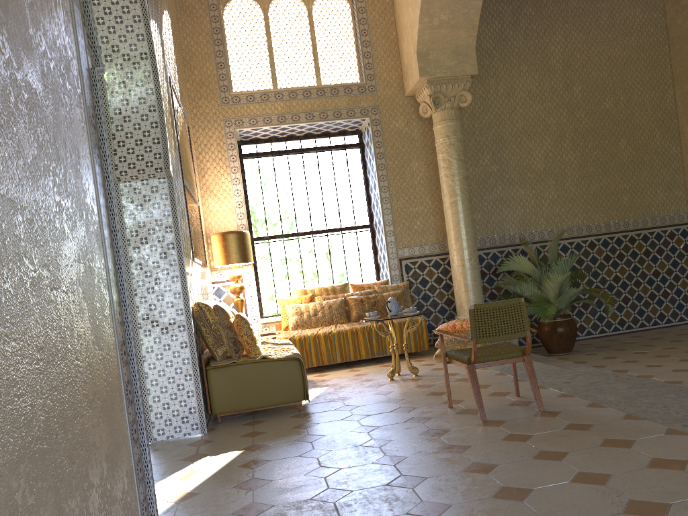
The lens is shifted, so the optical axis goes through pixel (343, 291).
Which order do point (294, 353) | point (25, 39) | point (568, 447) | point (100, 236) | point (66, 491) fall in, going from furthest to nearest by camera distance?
point (294, 353), point (568, 447), point (100, 236), point (25, 39), point (66, 491)

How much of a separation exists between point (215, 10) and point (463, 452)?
416 inches

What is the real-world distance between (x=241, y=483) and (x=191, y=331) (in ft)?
8.16

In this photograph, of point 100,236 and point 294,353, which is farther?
point 294,353

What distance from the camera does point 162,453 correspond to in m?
6.51

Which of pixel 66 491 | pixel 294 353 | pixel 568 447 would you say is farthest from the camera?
pixel 294 353

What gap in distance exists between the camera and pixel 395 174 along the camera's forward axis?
1263 centimetres

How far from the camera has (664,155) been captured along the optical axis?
1356 cm

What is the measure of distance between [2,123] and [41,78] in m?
0.64

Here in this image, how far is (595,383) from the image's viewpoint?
719 cm

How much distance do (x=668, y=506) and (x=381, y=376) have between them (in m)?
6.20

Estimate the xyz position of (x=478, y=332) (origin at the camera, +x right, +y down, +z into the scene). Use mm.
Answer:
(1388, 431, 6159)

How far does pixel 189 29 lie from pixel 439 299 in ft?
24.8

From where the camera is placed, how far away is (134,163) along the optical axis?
6907mm

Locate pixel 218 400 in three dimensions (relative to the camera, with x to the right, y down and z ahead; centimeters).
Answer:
(-160, 139, 753)

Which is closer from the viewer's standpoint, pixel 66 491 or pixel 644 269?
pixel 66 491

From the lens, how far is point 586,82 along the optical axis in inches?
523

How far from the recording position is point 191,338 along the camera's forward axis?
710 cm

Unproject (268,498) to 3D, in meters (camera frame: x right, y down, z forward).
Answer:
(-0.59, 1.63, 4.67)

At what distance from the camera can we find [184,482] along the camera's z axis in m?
5.34

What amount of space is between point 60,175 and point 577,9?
13.6 meters

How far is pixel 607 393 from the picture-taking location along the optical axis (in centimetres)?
665

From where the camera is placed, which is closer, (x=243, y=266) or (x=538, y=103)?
(x=243, y=266)
